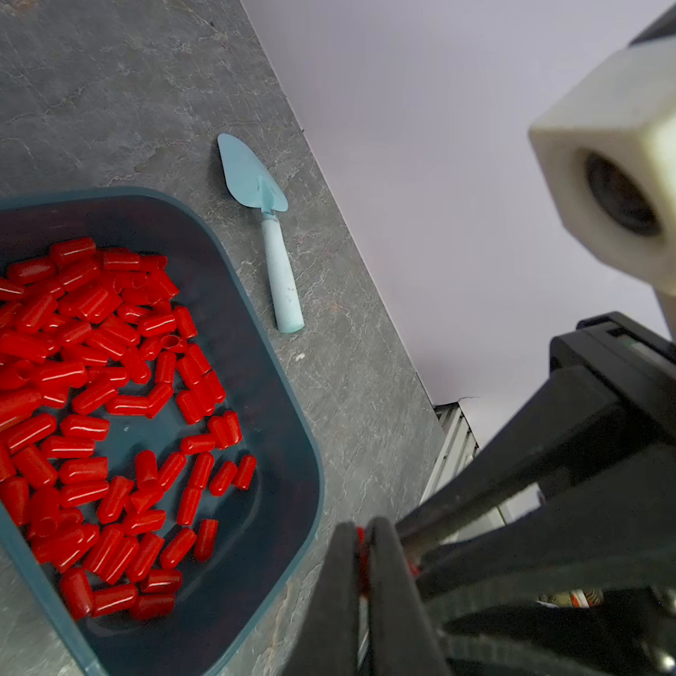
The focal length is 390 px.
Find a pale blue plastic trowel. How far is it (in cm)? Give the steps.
Location: (254, 189)
Opposite edges: (237, 138), (303, 323)
Span in the image = √((303 - 237)² + (323 - 138)²) = 196 px
Physical span ≈ 19.0 cm
Distance from the camera = focal length · physical span / span in the image = 390 · 19.0 / 196 = 37.8 cm
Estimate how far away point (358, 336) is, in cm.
48.0
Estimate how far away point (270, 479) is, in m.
0.309
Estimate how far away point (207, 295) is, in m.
0.291
